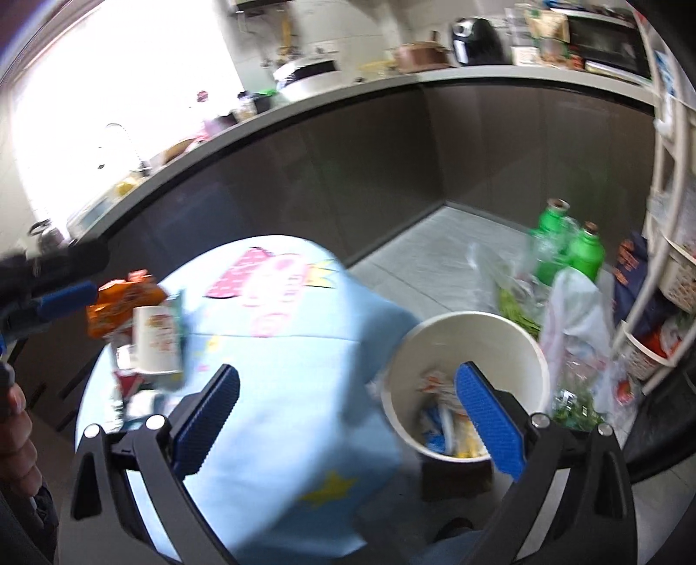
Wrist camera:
<question>The spot at pixel x=278, y=395 is it farther from camera than the spot at pixel x=155, y=215? (yes/no)</question>
<answer>No.</answer>
<question>How far is the spot at pixel x=551, y=277 from me, looking through this camera? Tell me briefly.</question>
<answer>Estimated at 61.8 cm.</answer>
<question>How far does the spot at pixel x=205, y=234 lie from the point of view of this shot? Tell me briefly.</question>
<answer>About 85.0 cm.</answer>
